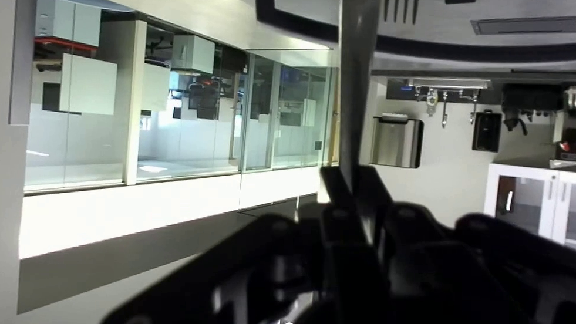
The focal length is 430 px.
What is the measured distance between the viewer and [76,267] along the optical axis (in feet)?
8.734

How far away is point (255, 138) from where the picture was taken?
20.491 feet

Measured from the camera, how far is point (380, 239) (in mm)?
135

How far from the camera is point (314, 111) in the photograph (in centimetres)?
621.9

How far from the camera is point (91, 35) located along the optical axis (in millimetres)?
4547

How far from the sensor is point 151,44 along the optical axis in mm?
5430

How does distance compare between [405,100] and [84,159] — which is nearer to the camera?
[405,100]

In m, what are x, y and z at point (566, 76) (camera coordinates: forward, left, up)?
(2.335, -1.471, 0.454)

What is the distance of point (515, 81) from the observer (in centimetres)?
264.1

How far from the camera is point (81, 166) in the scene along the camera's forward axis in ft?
15.349

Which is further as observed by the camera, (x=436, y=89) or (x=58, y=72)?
(x=58, y=72)

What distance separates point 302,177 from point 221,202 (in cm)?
157.9

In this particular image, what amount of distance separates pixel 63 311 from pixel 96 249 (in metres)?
0.876

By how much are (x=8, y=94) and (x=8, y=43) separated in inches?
8.66

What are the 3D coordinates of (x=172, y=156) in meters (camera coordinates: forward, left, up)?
(5.672, 1.544, 0.076)

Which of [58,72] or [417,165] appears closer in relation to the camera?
[417,165]

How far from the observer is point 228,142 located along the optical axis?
6509mm

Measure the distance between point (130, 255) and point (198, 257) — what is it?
3144 millimetres

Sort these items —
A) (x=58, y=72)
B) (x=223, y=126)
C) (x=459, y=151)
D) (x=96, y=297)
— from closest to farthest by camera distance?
(x=96, y=297) → (x=459, y=151) → (x=58, y=72) → (x=223, y=126)

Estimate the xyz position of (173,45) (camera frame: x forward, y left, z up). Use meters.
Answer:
(5.613, 1.525, 1.553)

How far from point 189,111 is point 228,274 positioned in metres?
5.935

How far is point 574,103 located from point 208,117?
4.571 m

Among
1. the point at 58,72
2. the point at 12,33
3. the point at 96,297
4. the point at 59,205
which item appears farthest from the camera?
the point at 58,72
